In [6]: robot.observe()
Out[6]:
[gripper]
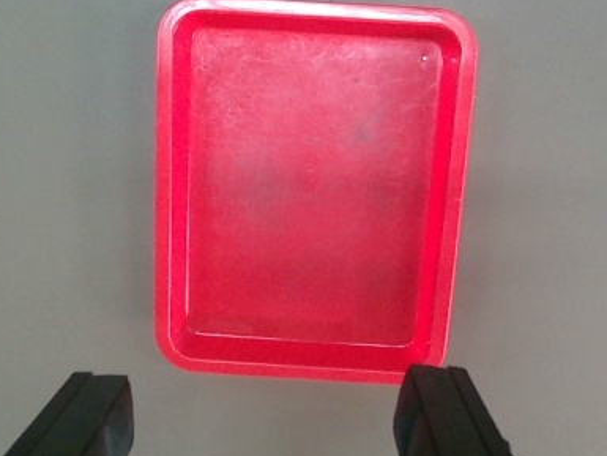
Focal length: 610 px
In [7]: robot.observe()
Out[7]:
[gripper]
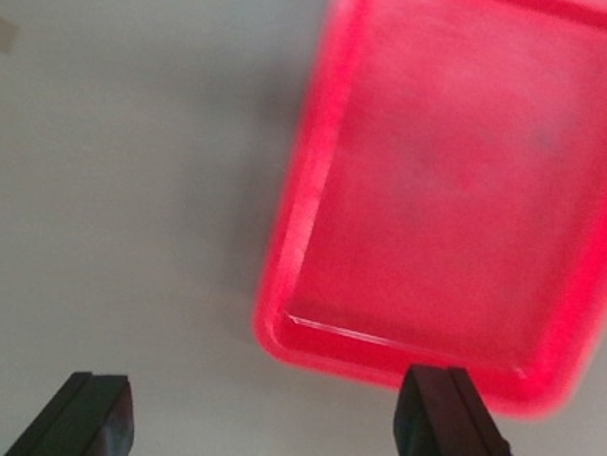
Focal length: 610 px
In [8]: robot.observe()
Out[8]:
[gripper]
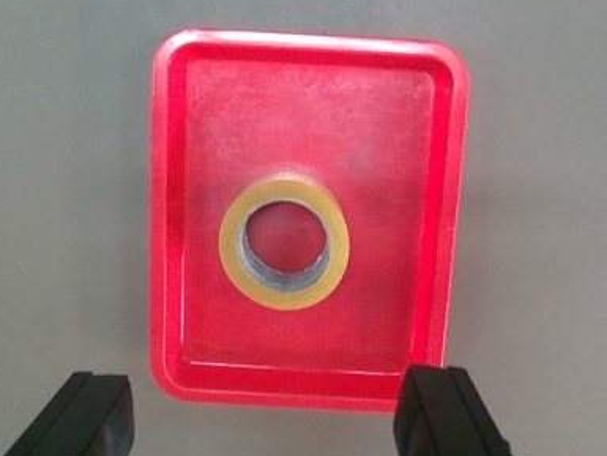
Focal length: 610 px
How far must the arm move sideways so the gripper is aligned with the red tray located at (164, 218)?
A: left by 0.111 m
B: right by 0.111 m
A
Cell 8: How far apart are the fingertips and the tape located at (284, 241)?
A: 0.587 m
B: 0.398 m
B
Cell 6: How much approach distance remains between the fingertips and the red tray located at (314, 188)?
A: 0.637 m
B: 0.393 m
B
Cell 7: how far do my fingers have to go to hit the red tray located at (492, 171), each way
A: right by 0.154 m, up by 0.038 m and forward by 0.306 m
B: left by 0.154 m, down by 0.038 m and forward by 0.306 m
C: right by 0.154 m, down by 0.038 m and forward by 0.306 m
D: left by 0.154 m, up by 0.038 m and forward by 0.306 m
A
